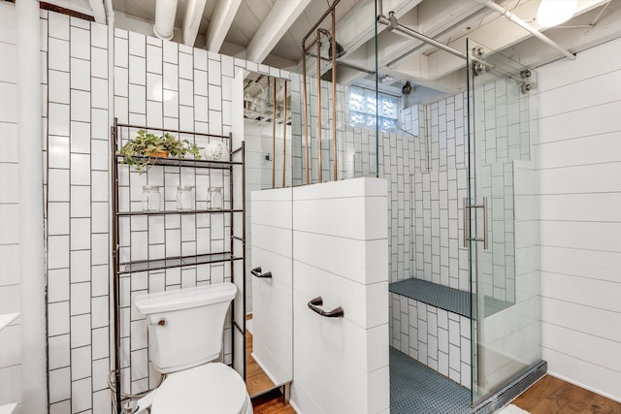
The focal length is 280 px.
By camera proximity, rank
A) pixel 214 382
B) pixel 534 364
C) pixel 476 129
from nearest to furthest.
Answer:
pixel 214 382
pixel 476 129
pixel 534 364

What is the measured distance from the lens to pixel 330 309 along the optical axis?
1.36m

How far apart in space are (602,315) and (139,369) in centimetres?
284

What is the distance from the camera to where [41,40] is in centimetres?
140

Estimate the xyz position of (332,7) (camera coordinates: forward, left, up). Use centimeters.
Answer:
(138, -11, 97)

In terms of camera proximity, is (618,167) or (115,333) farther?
(618,167)

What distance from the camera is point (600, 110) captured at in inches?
71.7

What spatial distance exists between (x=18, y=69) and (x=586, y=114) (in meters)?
3.22

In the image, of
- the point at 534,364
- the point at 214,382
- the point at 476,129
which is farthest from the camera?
the point at 534,364

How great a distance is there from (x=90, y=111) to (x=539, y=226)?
2.99 metres

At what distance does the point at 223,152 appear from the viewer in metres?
1.70

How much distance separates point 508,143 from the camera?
1.91 m

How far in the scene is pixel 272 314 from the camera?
1.89m

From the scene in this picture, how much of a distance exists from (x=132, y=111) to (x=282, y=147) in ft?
2.88

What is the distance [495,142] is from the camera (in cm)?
181

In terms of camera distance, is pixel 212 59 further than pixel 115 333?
Yes

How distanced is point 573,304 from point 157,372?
8.90 ft

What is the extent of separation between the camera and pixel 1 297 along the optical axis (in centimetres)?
133

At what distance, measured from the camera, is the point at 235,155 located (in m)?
1.85

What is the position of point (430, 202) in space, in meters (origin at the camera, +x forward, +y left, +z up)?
(2.94, -1.24, 0.05)

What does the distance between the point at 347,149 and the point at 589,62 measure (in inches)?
72.6

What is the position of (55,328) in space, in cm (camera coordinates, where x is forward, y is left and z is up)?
(142, 127, -61)

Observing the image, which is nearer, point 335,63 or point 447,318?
point 335,63
